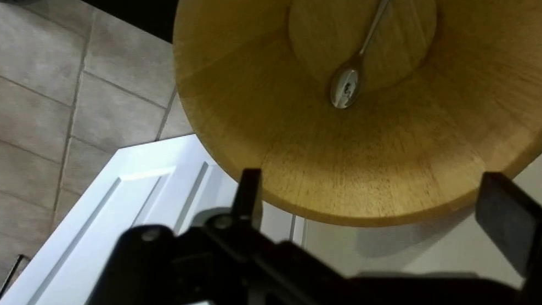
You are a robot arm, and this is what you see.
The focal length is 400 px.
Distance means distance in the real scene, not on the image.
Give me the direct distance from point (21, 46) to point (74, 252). 71 cm
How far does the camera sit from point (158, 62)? 135 cm
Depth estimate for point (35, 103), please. 153 cm
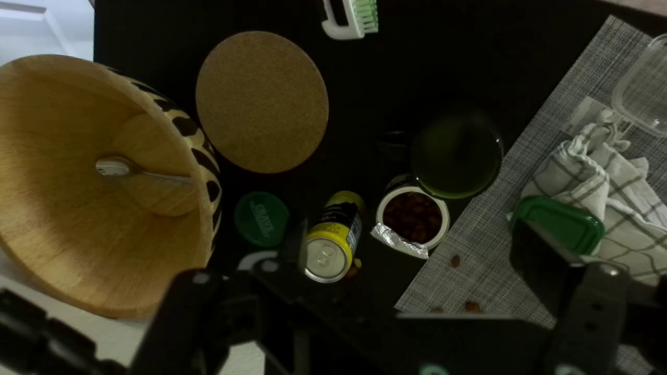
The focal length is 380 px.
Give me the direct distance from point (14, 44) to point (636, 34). 86 cm
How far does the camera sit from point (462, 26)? 43 cm
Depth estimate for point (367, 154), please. 51 cm
